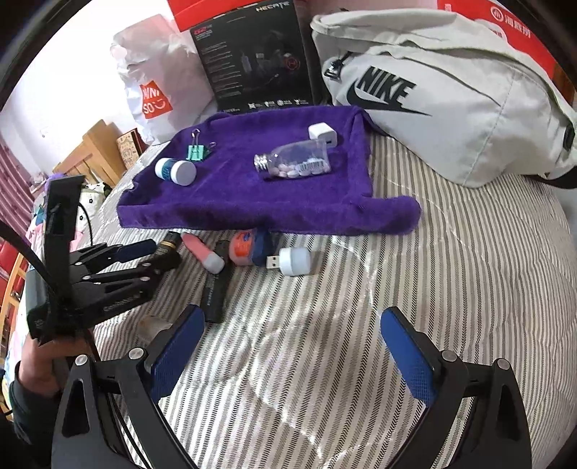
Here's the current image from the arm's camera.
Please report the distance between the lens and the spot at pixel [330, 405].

~12.2cm

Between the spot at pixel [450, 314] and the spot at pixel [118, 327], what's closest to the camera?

the spot at pixel [450, 314]

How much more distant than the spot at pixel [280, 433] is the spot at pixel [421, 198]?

~8.9cm

